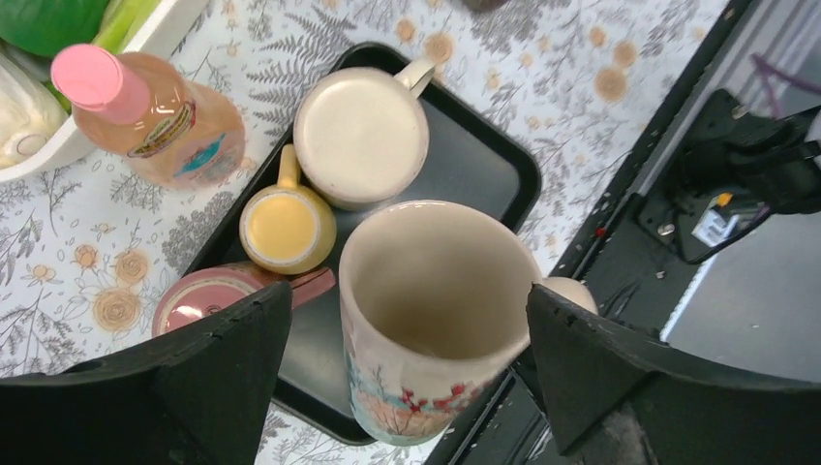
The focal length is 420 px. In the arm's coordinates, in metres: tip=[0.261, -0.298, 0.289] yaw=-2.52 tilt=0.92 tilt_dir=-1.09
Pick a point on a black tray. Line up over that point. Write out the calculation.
Black tray: pixel (474, 170)
Going straight down, the gripper lands at: (359, 263)
Error right in the image ≈ 0.120 m
Error up in the image ≈ 0.099 m
Image right, in the arm's axes = (cos(yaw), sin(yaw)) = (cos(-2.52), sin(-2.52)) = (-0.813, -0.582)
Image up, in the arm's axes = (-sin(yaw), cos(yaw)) = (0.582, -0.813)
Move = error right · image right + error up · image up = 0.120 · (-0.813, -0.582) + 0.099 · (0.582, -0.813) = (-0.040, -0.150) m
Target = tip + move = (0.261, -0.298) + (-0.040, -0.150) = (0.221, -0.448) m
Distance to move = √((-0.040)² + (-0.150)²) = 0.155 m
Lined up already (within 0.02 m)? 0.155 ≥ 0.02, so no
